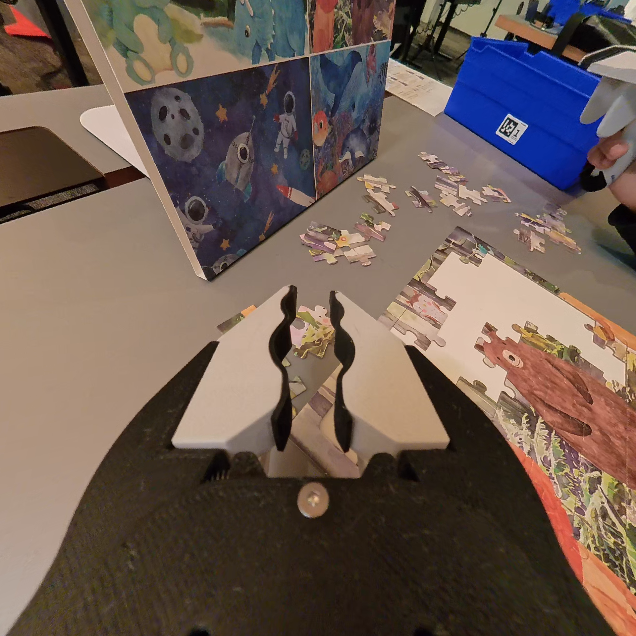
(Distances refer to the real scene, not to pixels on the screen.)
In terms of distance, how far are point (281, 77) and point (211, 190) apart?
97mm

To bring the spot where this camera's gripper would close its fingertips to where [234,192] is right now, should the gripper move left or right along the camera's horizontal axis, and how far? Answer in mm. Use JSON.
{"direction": "left", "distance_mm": 59}

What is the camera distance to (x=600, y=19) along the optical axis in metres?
1.007

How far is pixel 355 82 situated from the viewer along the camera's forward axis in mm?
261

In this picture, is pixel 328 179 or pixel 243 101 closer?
pixel 243 101

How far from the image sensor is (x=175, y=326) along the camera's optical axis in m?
0.179

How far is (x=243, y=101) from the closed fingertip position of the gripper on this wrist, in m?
0.133

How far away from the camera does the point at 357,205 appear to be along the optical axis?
29.6cm

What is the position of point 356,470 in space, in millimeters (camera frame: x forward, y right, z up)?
(154, 22, -88)

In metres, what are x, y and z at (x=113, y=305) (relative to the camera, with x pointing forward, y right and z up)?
(0.177, -0.136, 0.008)

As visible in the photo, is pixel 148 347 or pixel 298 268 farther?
pixel 298 268

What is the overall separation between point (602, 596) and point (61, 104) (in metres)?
0.586

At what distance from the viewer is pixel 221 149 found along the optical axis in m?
0.168

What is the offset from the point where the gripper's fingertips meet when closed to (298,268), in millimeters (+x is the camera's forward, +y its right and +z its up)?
(77, -17, 28)

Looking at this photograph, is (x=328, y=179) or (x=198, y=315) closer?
(x=198, y=315)

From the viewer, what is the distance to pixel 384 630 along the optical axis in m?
0.037

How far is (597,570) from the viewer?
0.152 m

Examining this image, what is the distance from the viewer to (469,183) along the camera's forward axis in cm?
38.3

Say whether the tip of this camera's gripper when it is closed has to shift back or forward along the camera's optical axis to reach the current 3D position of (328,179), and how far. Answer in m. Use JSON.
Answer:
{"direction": "forward", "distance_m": 0.133}

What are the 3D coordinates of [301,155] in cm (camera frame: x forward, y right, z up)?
(23.5, -1.4, 14.3)

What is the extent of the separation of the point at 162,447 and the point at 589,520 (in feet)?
0.817

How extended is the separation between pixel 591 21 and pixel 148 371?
1.821 m

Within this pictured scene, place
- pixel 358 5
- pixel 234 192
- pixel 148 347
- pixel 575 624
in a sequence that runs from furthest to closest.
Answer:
pixel 358 5
pixel 234 192
pixel 148 347
pixel 575 624

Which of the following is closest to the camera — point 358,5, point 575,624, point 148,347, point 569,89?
point 575,624

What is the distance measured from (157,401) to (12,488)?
0.120 meters

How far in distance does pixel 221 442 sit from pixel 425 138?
0.531 m

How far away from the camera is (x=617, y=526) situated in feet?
0.549
